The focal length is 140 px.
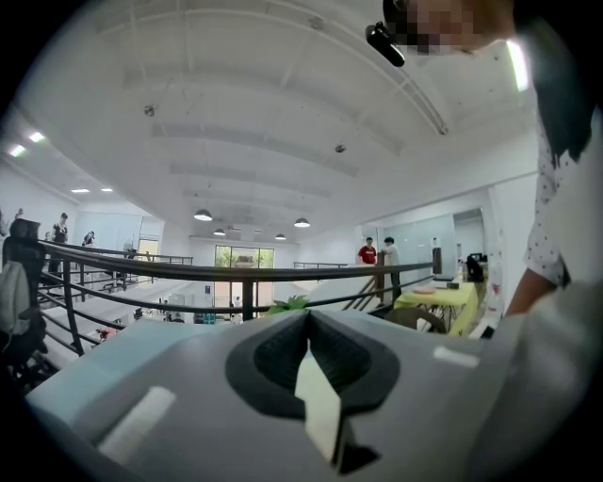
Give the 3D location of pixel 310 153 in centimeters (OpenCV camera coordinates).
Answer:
(12.6, -227.6, 341.0)

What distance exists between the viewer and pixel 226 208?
5.626 metres

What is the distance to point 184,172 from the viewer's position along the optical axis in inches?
135.33

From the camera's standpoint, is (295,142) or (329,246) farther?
(329,246)

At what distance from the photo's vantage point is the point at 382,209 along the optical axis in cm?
371.2

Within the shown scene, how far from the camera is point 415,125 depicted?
200.8cm

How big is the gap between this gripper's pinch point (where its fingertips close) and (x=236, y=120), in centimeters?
363.6

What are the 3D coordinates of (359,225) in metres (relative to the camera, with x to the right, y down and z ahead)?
(1.808, -0.486, 4.588)

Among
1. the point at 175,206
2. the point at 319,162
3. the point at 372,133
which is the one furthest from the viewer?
the point at 175,206

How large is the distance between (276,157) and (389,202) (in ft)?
10.954

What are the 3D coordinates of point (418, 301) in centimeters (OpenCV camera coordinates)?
(109.9, 60.3, 110.0)

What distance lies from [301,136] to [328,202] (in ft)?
10.828

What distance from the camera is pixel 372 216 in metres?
3.991

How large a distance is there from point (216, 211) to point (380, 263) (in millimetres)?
6635

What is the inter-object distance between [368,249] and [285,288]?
5.150 meters

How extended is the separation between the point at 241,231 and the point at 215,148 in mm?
3740

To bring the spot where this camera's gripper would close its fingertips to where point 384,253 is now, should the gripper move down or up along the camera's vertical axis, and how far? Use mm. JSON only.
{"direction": "down", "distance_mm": 311}

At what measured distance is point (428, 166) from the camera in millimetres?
2546

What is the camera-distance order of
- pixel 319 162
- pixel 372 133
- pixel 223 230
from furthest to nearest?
pixel 223 230 > pixel 319 162 > pixel 372 133

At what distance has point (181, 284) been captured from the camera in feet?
15.306

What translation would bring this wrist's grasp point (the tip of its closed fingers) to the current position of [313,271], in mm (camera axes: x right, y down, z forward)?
(40, 148, 773)

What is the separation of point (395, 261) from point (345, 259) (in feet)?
5.733

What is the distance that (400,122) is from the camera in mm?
2058

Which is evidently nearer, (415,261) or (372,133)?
(372,133)

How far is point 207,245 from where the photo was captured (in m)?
5.739

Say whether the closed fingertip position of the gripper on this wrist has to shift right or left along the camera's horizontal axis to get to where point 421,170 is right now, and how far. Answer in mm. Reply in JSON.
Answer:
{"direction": "right", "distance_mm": 2833}
